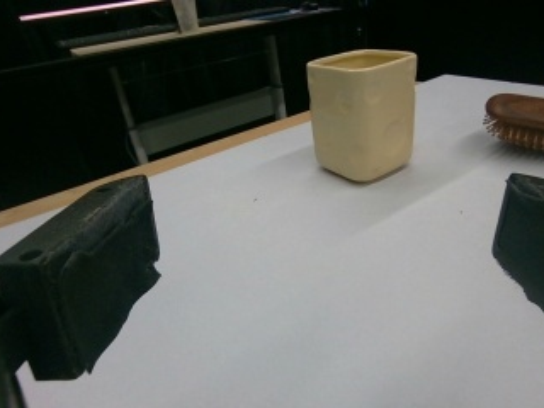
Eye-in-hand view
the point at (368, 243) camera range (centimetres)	28.0
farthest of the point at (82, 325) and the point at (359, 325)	point at (359, 325)
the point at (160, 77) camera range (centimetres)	198.4
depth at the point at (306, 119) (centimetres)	62.2
